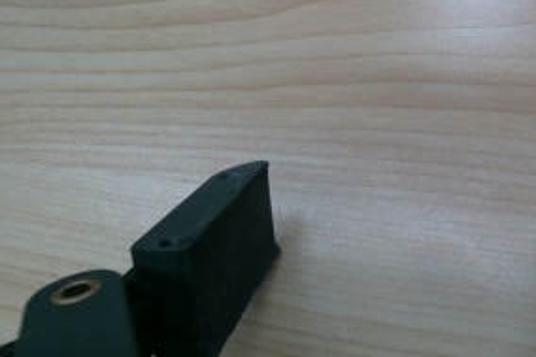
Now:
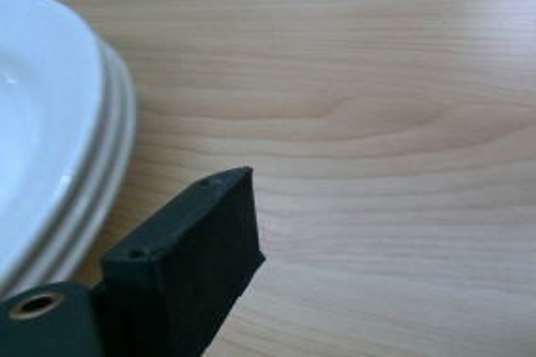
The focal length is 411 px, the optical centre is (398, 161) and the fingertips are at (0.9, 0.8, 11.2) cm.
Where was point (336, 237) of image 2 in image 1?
[34, 121]
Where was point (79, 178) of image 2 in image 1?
out of view
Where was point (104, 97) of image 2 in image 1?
out of view
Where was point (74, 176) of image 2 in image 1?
out of view
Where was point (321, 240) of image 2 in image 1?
[12, 125]
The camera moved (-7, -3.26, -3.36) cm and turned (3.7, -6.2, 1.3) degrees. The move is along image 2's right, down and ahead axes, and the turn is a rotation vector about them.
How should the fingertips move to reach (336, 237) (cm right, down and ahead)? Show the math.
Match in image 1: (34, 121)
Lens distortion: small
Corrected for the turn = (34, 121) rotated by (-3.7, 6.2, -1.3) degrees = (107, 157)
Disparity in x = 107 − 336 = -229 px
Pixels from centre = 107 − 398 = -291 px
Depth = (focal length × move right − pixels from centre × move ahead) ÷ disparity = (411 × (-7) − (-291) × (-3.36)) ÷ (-229) = (-2877 − 977.76) ÷ (-229) = -3854.76 ÷ (-229) = 16.8 cm
Right of the camera = (x − centre x) × depth ÷ focal length = (336 − 398) × 16.8 ÷ 411 = -2.5 cm
Down from the camera = (y − centre y) × depth ÷ focal length = (237 − 161) × 16.8 ÷ 411 = 3.1 cm
Offset = (right, down, depth) − fingertips = (-2.5, 3.1, 16.8) − (0.9, 0.8, 11.2) = (-3.4, 2.3, 5.6) cm
Between the fingers? no
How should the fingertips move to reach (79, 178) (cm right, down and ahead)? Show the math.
Match in image 1: out of view, so can't triangulate
Depth ≈ 13.5 cm
Right of the camera = (x − centre x) × depth ÷ focal length = (79 − 398) × 13.5 ÷ 411 = -10.5 cm
Down from the camera = (y − centre y) × depth ÷ focal length = (178 − 161) × 13.5 ÷ 411 = 0.6 cm
Offset = (right, down, depth) − fingertips = (-10.5, 0.6, 13.5) − (0.9, 0.8, 11.2) = (-11.4, -0.2, 2.3) cm
Between the fingers? no
